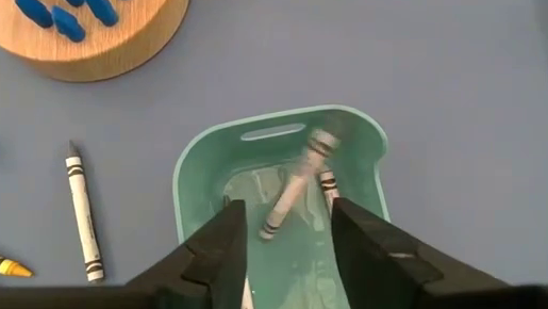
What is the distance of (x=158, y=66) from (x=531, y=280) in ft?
0.89

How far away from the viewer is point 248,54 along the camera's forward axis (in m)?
0.24

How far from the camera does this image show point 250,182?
22.0cm

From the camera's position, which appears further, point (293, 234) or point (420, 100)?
point (420, 100)

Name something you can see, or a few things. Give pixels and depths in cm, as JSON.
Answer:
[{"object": "teal tray", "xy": [195, 156], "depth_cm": 17.5}, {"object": "grey crayon", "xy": [291, 189], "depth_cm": 21.6}]

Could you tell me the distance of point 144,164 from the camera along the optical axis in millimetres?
222

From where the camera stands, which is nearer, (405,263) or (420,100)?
(405,263)

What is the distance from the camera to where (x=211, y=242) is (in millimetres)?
77

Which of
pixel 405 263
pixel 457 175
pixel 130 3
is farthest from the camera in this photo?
pixel 457 175

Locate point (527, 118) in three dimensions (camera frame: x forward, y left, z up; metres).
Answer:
(0.236, -0.165, 0.023)

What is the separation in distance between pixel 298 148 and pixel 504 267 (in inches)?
5.70

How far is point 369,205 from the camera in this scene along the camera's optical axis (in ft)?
0.66

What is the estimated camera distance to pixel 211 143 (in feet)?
0.58

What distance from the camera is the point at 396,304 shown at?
0.229 ft

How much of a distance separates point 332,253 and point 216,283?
0.16m

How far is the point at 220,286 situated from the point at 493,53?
0.25 meters

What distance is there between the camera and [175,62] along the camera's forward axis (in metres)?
0.24

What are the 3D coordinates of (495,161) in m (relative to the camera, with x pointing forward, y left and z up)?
(0.230, -0.141, -0.004)
